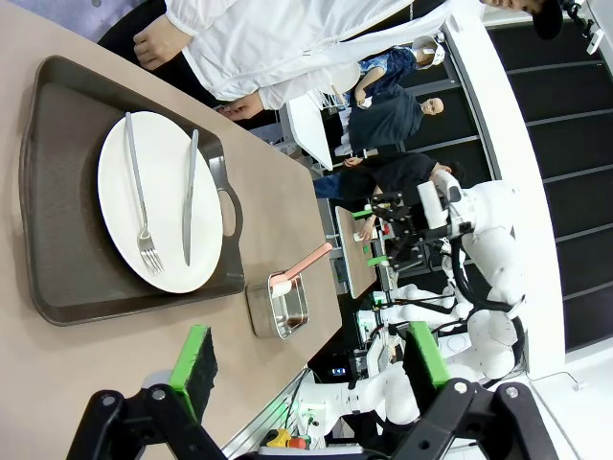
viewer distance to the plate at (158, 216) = 43.7 centimeters.
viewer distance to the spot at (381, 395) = 101.2 centimeters.
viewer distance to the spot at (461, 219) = 57.6 centimeters.
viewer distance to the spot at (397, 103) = 260.6 centimeters.
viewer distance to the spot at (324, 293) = 110.5 centimeters.
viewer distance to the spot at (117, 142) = 37.1 centimeters.
